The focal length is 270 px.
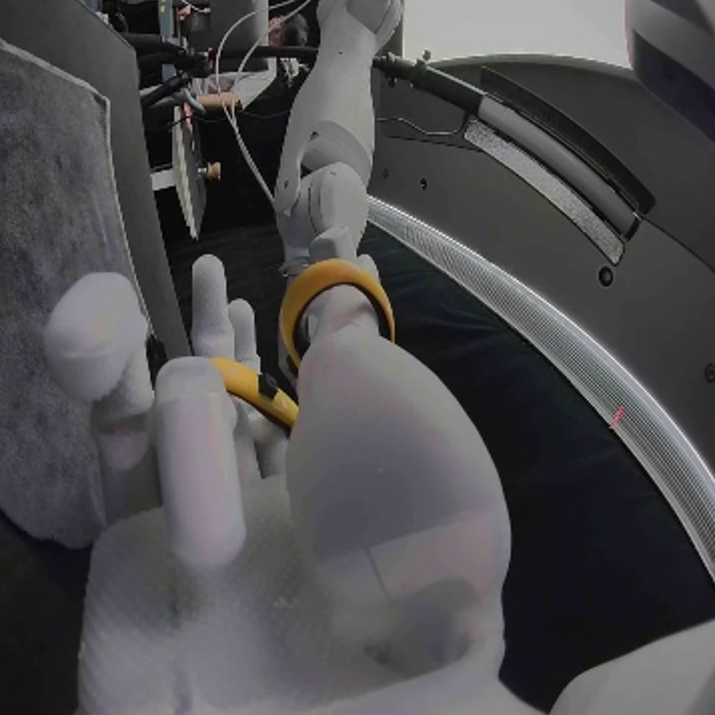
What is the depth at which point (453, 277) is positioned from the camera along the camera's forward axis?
1.94 m

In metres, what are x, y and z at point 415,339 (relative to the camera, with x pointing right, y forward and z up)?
(0.307, 1.419, 0.074)

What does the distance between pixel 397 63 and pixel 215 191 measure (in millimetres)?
2316

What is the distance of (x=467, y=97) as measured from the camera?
42.8 cm

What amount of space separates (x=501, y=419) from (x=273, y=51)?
1288 millimetres

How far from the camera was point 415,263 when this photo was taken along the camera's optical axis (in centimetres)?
212.5

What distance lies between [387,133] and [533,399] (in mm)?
2080

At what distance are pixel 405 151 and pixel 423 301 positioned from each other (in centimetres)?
112.4

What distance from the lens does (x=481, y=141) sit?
1.490ft

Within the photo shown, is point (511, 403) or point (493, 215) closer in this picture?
point (511, 403)

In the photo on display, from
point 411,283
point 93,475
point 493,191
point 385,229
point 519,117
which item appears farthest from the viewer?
point 385,229

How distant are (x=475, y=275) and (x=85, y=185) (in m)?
1.96

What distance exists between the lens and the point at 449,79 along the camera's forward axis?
16.89 inches

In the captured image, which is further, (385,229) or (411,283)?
(385,229)

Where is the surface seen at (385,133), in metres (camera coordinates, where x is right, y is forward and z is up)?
(0.308, 2.151, 1.627)

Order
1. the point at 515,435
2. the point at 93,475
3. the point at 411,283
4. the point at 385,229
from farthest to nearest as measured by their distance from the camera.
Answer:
the point at 385,229
the point at 411,283
the point at 515,435
the point at 93,475

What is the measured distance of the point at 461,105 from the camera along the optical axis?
0.44 meters

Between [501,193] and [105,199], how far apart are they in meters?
1.80

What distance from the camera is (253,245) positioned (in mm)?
2029

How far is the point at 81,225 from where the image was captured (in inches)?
5.97

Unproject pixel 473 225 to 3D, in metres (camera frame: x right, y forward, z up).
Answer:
(0.800, 1.671, 0.696)

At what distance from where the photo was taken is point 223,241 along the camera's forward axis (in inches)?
81.99

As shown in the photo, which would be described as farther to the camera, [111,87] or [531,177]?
[531,177]
